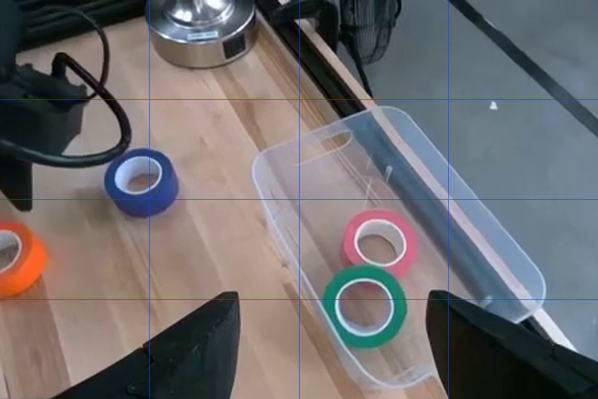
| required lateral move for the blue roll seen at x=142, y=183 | left |
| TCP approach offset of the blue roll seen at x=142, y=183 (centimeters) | 29.7 |
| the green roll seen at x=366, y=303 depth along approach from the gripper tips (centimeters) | 19.5 |
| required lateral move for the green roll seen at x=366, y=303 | right |
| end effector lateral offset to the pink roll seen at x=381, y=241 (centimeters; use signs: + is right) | +5.9 |
